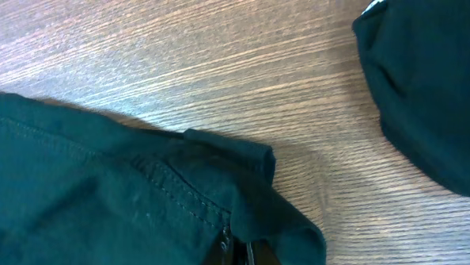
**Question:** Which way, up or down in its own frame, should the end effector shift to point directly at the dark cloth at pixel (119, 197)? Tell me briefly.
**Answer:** Move down.

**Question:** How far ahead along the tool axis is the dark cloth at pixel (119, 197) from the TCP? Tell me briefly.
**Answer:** 64 mm.

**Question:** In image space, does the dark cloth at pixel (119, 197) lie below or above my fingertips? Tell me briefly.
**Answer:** In the picture, the dark cloth at pixel (119, 197) is above the fingertips.

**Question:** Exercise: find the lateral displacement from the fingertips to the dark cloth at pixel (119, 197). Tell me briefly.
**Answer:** Approximately 82 mm to the left.

